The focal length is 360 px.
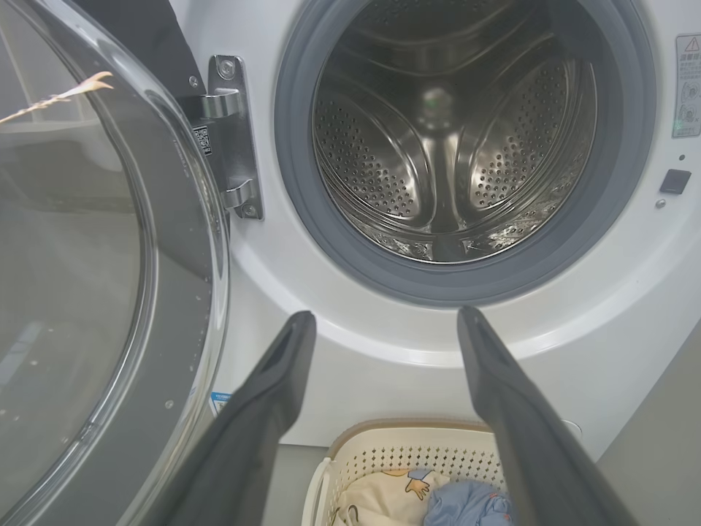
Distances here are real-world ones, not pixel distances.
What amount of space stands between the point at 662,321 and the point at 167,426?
18.47 inches

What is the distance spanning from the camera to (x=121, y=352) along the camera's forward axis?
10.08 inches

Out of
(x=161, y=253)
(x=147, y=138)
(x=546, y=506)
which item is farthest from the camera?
(x=161, y=253)

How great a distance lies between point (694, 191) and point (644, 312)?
0.439 ft

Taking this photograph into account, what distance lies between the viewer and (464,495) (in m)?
0.449

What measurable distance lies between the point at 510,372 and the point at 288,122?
0.300 metres

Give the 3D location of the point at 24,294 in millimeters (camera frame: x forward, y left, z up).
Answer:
(207, 174, -17)

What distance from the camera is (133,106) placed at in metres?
0.172

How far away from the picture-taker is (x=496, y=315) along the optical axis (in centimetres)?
40.2

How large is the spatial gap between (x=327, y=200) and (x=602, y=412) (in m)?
0.447

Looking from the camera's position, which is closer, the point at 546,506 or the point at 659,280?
the point at 546,506

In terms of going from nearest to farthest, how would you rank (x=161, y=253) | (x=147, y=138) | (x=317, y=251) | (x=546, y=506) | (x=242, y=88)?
(x=546, y=506) < (x=147, y=138) < (x=161, y=253) < (x=242, y=88) < (x=317, y=251)

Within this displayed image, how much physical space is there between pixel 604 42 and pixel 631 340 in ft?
1.030

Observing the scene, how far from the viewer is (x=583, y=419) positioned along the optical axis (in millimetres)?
449

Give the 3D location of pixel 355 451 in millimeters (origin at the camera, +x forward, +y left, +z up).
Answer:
(460, -7, -238)

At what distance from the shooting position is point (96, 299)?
0.770 ft

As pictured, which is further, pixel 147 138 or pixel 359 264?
pixel 359 264

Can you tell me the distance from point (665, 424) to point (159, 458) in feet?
2.553

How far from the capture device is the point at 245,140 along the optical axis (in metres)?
0.329

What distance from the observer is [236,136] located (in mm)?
321

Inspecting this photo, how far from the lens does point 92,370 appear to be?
0.803 ft

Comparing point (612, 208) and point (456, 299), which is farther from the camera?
point (456, 299)

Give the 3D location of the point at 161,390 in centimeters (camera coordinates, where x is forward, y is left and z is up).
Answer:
(24.3, 11.9, -8.1)
